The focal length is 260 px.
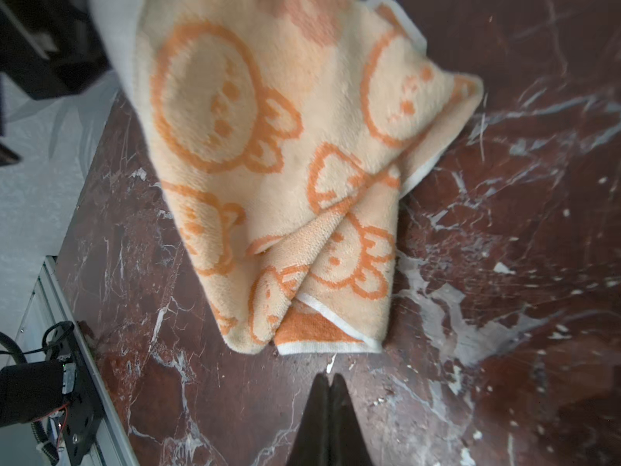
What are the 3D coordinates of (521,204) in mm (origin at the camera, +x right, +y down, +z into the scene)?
(107, -14, 127)

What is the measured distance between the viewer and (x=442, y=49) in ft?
0.544

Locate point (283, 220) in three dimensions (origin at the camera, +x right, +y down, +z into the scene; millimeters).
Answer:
(-13, -6, 135)

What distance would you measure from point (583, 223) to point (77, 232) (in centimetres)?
66.0

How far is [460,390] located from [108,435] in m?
0.379

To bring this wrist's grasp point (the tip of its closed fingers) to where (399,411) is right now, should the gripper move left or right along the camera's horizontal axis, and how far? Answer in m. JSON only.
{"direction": "right", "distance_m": 0.045}

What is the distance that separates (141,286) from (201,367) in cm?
14.7

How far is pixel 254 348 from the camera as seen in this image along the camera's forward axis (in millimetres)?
173

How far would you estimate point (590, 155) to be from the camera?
0.377ft

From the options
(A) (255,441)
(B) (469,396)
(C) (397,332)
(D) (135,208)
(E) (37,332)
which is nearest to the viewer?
(B) (469,396)

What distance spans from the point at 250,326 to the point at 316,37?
5.84 inches

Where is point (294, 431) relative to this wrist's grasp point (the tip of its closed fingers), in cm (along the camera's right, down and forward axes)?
(-1.5, 7.3, 8.2)

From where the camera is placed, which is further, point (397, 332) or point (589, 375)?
point (397, 332)

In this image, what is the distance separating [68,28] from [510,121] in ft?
0.657

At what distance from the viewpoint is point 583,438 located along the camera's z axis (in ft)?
0.330

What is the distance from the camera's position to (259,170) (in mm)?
127

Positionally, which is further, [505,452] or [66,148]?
[66,148]

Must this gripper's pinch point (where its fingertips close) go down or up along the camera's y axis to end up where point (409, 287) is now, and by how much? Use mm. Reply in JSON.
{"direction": "up", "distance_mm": 21}

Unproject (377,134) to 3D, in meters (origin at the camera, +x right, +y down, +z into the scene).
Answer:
(0.031, -0.042, 0.119)

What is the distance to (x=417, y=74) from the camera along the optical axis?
116 millimetres

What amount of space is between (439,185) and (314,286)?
0.311 feet

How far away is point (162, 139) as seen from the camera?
0.345 feet

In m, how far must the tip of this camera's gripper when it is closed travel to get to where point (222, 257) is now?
0.073

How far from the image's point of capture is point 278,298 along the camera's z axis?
15.9cm

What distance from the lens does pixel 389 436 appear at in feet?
0.465

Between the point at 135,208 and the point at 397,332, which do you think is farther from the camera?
the point at 135,208

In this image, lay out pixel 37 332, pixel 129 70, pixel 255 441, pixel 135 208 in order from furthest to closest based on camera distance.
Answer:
pixel 37 332
pixel 135 208
pixel 255 441
pixel 129 70
